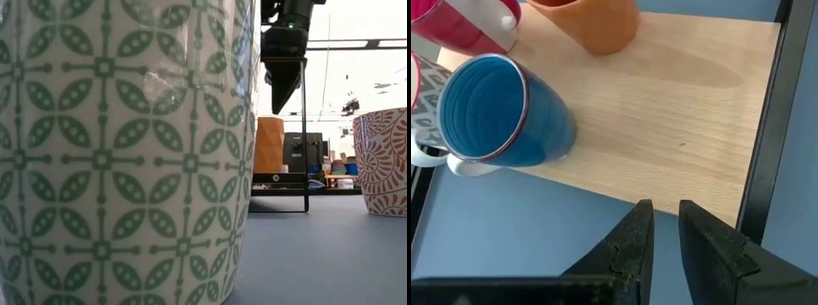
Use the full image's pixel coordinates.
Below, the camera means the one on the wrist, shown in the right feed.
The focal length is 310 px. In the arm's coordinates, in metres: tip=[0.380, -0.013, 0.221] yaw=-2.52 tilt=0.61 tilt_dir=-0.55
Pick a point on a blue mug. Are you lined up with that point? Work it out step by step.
Blue mug: at (501, 113)
Spot straight below the gripper: (705, 221)
Offset right in the image ~ -0.183 m
Offset up in the image ~ 0.103 m
Image right, in the arm's axes = (cos(yaw), sin(yaw)) = (cos(-2.52), sin(-2.52)) = (-0.813, -0.582)
Image up, in the arm's axes = (-sin(yaw), cos(yaw)) = (0.582, -0.813)
Move = offset right * image right + offset up * image up = -0.183 * (-0.813, -0.582) + 0.103 * (0.582, -0.813) = (0.209, 0.023) m
Goal = tip + move = (0.380, -0.013) + (0.209, 0.023) = (0.589, 0.010) m
Length of the move = sqrt(0.209**2 + 0.023**2) = 0.210 m
Lined up (within 0.02 m)? 0.210 >= 0.02, so no
